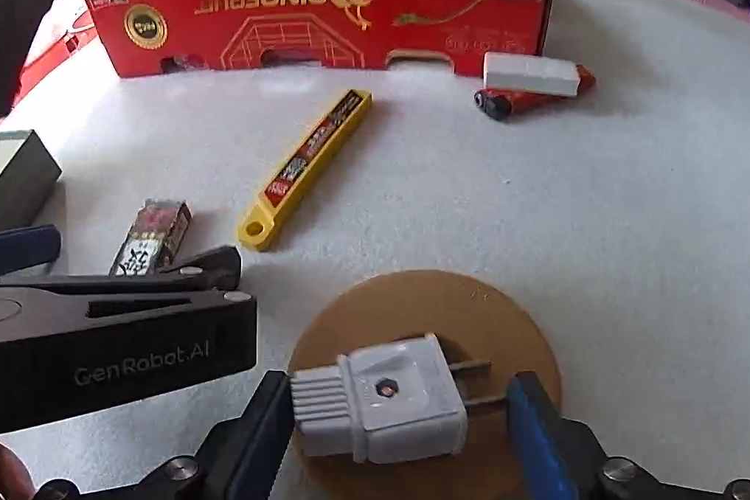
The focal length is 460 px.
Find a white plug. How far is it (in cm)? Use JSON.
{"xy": [383, 408], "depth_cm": 10.7}
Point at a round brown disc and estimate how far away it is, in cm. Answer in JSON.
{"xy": [468, 349], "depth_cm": 13.4}
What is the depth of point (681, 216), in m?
0.181
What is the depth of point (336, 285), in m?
0.167
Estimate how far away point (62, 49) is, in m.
0.934
